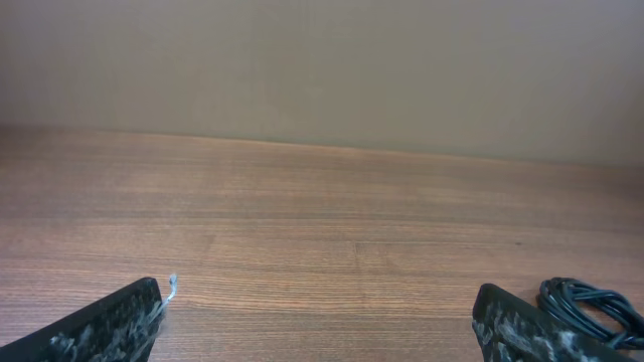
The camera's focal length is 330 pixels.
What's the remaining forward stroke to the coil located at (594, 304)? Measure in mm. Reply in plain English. To be level with the coil located at (594, 304), the gripper must still advance 173 mm.
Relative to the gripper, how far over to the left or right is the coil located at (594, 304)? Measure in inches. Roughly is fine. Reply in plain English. Lining my fingers up with the coil located at (594, 304) takes a sideways move of 11 in right.
